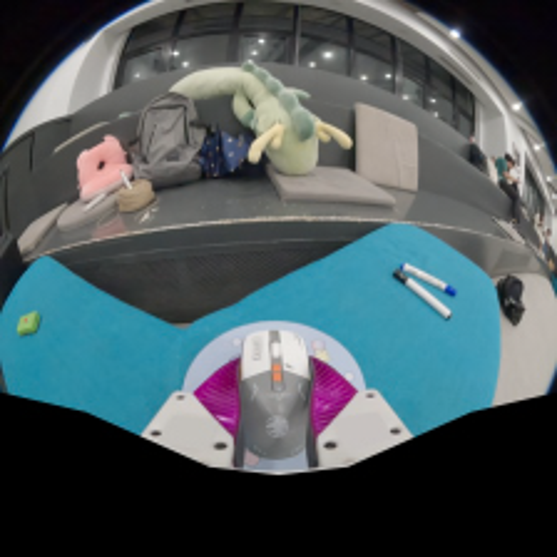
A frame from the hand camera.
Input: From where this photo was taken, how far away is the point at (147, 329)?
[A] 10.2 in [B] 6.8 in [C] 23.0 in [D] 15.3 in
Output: [A]
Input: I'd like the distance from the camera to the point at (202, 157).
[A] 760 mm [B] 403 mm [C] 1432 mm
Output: [A]
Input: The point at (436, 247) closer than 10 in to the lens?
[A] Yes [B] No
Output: [B]
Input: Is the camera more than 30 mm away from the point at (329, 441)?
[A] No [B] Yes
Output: [B]
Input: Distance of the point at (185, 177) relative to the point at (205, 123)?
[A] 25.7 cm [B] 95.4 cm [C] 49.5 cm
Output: [A]
